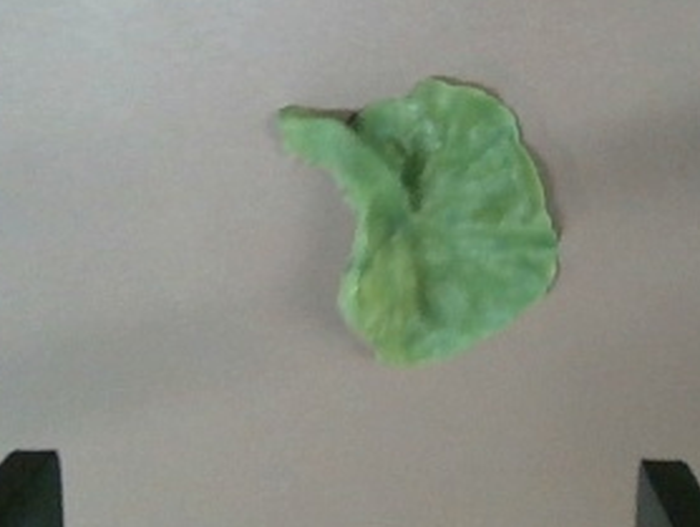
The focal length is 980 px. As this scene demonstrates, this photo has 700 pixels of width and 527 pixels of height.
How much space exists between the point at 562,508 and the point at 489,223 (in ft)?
0.429

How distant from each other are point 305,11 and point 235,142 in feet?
0.202

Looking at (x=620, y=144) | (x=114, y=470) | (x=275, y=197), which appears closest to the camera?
(x=620, y=144)

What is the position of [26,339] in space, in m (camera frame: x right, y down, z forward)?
(-0.141, 0.032, 0.445)

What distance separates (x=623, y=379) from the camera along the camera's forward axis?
1.333 feet

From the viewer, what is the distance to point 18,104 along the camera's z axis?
0.412m

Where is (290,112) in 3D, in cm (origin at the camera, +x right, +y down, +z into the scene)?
(-2.4, -6.2, 39.3)

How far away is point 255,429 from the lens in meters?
0.440

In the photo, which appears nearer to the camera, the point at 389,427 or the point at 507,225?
the point at 507,225

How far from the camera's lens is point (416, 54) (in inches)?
14.90

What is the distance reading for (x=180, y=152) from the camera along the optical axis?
407 mm

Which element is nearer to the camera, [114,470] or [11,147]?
[11,147]

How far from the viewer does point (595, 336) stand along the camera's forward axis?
40.3 cm

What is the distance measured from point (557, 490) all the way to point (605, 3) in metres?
0.206

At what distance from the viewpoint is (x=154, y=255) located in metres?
0.423

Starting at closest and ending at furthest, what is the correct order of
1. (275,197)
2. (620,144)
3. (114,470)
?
(620,144)
(275,197)
(114,470)

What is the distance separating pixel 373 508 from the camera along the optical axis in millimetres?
443

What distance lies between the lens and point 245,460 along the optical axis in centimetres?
44.6

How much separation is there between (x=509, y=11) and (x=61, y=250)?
0.706 feet

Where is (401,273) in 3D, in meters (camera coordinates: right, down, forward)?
(0.022, 0.003, 0.405)

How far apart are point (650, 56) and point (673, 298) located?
0.324 ft

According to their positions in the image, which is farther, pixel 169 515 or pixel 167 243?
pixel 169 515

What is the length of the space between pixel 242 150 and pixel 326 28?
0.061 metres
